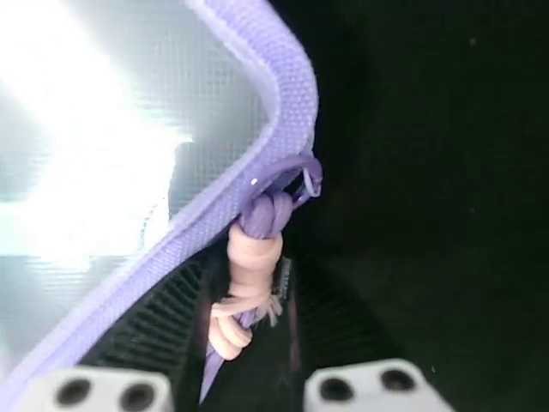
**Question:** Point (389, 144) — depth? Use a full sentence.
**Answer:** The distance from the camera to point (389, 144) is 113 mm.

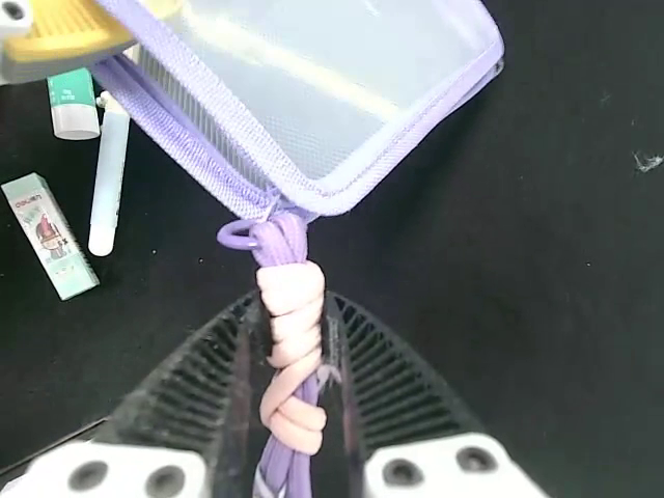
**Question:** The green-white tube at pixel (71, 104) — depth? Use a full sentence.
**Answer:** The distance from the camera to the green-white tube at pixel (71, 104) is 227 mm.

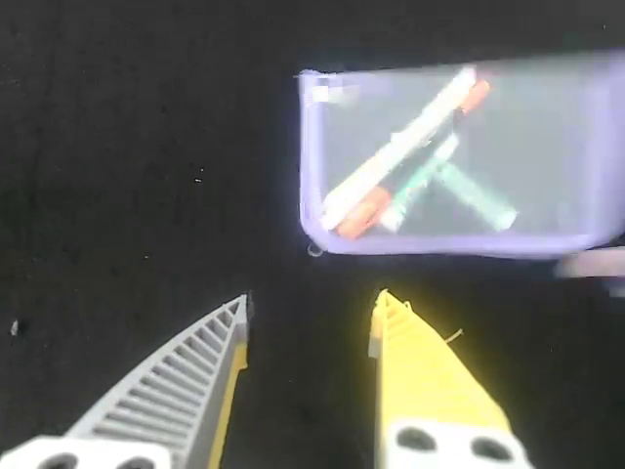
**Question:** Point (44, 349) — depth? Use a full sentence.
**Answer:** The distance from the camera to point (44, 349) is 266 mm.

